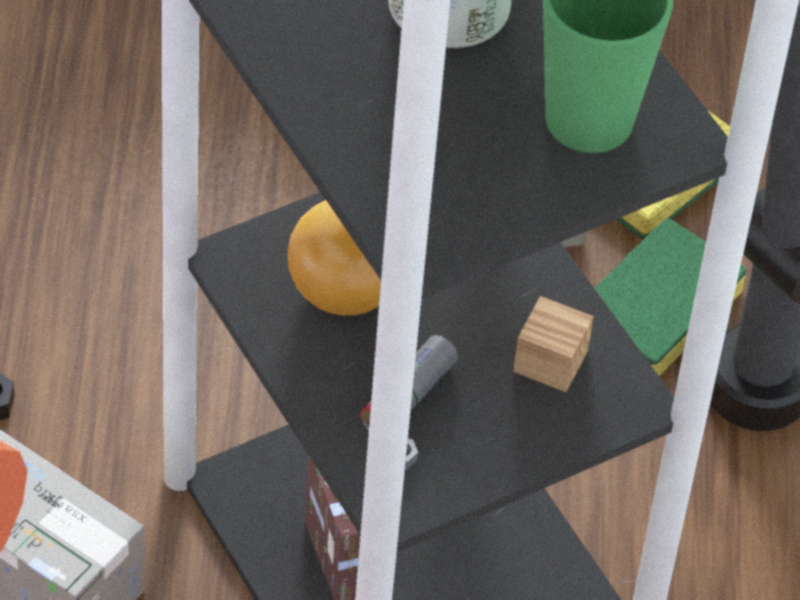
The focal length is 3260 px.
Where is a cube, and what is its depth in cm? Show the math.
Pixel: (553, 344)
Edges: (538, 380), (567, 307)
Span in the image = sqrt((567 - 538)^2 + (380 - 307)^2) = 79 px
Actual span ≈ 4.7 cm
Distance from the camera = focal length * actual span / span in the image = 3260 * 4.7 / 79 = 193.9 cm
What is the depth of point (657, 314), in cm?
226.6
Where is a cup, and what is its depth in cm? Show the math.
Pixel: (599, 67)
Edges: (545, 76), (649, 76)
Span in the image = 649 - 545 = 104 px
Actual span ≈ 5.5 cm
Distance from the camera = focal length * actual span / span in the image = 3260 * 5.5 / 104 = 172.4 cm
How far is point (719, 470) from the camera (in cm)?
222.0
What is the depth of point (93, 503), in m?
2.084
